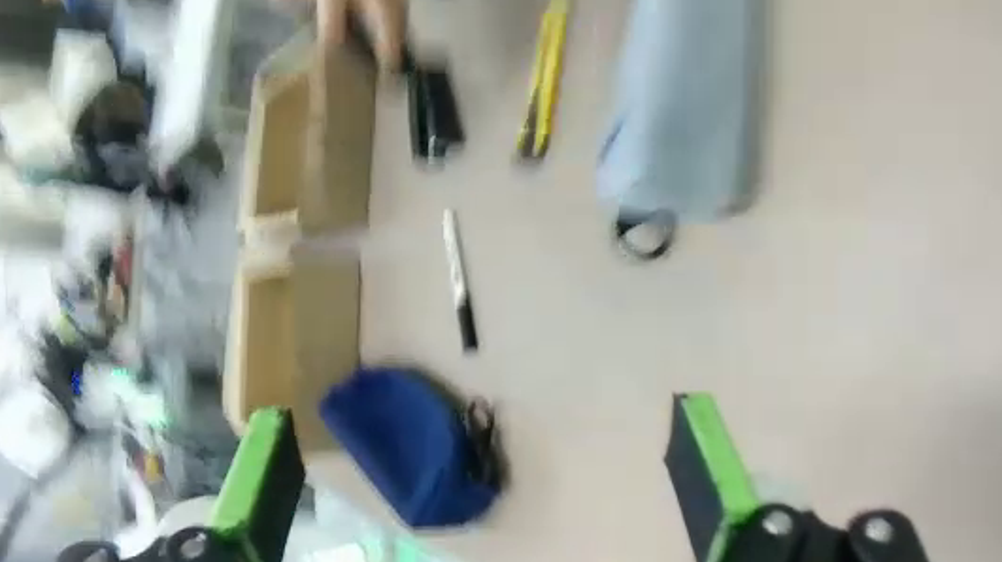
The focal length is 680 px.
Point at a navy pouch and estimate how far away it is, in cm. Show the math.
Position in the image: (410, 444)
Endpoints: (369, 482), (470, 400)
Span in pixels = √((470 − 369)² + (482 − 400)²) = 130 px
Physical span ≈ 11.8 cm
Depth = focal length × physical span ÷ span in pixels = 680 × 11.8 ÷ 130 = 61.7 cm
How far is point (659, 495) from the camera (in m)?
0.41
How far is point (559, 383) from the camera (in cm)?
50.8
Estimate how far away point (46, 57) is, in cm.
478.9
